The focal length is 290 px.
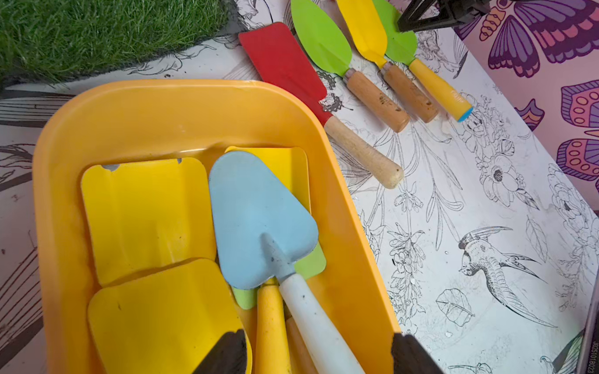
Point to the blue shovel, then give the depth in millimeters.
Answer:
(263, 217), 215 millimeters

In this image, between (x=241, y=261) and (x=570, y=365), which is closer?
(x=241, y=261)

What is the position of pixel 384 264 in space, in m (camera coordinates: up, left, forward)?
(-0.067, -0.080, 0.269)

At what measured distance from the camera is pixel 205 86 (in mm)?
194

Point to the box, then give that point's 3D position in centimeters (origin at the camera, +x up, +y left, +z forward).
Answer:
(186,107), at (4.9, 7.4, 20.1)

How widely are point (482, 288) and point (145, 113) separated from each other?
342 millimetres

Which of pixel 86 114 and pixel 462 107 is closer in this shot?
pixel 86 114

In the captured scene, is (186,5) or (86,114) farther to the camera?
(186,5)

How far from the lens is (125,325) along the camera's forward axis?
16.5 centimetres

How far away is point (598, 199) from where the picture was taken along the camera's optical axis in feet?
1.59

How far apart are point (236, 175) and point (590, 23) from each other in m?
0.56

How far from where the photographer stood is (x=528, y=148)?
17.49 inches

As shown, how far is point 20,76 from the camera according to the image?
0.632 ft

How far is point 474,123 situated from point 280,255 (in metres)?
0.36

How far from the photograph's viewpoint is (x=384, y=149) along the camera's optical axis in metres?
0.33

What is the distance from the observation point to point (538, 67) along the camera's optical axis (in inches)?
18.51

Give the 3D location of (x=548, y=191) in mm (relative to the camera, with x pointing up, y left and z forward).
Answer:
(-6, -379, 421)

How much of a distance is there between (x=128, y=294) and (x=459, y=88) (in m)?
0.47

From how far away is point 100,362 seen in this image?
16.1 centimetres
